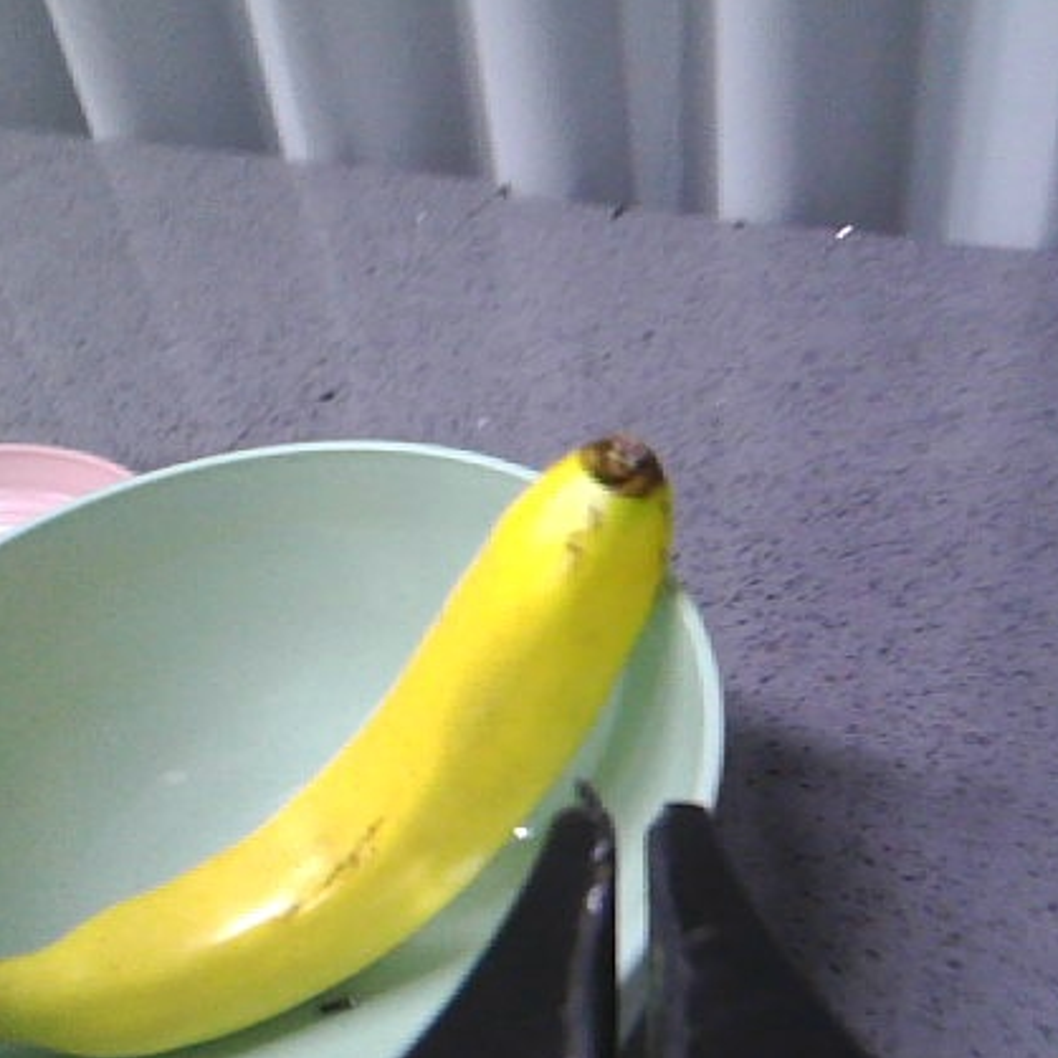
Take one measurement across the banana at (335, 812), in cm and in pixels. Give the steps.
True span ≈ 16.6 cm
Edge pixels: (35, 1047), (666, 555)
Apparent span = sqrt((666 - 35)^2 + (1047 - 555)^2) = 800 px
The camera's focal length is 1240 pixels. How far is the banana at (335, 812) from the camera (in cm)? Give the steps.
Distance from the camera = focal length * true span / apparent span = 1240 * 16.6 / 800 = 25.7 cm
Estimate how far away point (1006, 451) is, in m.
0.450
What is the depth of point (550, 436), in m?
0.482
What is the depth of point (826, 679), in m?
0.372
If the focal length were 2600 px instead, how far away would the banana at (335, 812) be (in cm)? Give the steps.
Distance from the camera = focal length * true span / apparent span = 2600 * 16.6 / 800 = 54.0 cm
